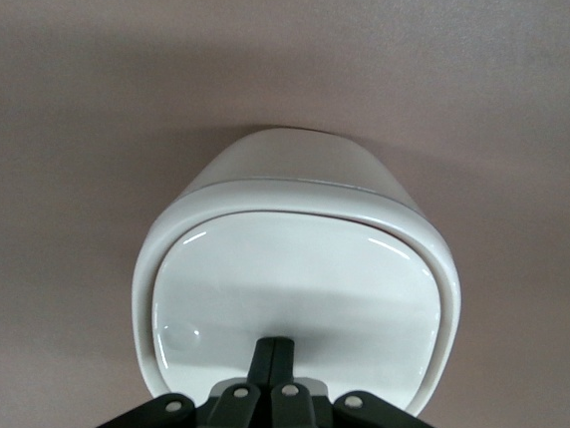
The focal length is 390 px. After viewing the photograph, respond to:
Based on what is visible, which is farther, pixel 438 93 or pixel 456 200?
pixel 456 200

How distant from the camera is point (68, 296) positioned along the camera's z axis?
31.5 centimetres

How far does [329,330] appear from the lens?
146 mm

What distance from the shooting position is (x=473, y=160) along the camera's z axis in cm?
25.2

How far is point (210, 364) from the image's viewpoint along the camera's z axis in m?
0.156

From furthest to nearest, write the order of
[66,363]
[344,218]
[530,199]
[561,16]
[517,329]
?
[66,363]
[517,329]
[530,199]
[561,16]
[344,218]

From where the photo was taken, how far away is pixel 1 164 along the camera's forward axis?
0.887ft

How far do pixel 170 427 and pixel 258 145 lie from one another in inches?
5.55

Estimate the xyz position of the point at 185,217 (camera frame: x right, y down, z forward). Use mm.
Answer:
(-34, 1, 134)

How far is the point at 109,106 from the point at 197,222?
15.8 centimetres

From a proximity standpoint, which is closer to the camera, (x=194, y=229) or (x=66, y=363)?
(x=194, y=229)

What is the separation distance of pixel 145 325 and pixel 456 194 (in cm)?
21.4

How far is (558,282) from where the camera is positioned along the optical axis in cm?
28.8

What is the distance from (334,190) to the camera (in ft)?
0.437

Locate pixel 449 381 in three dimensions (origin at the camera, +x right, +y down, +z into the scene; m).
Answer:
(0.149, 0.151, 0.335)

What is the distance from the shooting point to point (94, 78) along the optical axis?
0.243 metres

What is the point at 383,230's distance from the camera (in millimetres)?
131

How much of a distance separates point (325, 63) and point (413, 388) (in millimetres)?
183

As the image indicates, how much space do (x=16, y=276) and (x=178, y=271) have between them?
243mm

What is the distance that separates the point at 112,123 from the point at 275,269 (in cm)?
17.8

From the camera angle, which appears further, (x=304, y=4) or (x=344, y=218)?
(x=304, y=4)

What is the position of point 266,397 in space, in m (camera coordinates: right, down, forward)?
(-0.006, 0.056, 0.116)

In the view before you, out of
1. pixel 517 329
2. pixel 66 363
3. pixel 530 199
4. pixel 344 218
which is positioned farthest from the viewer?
pixel 66 363
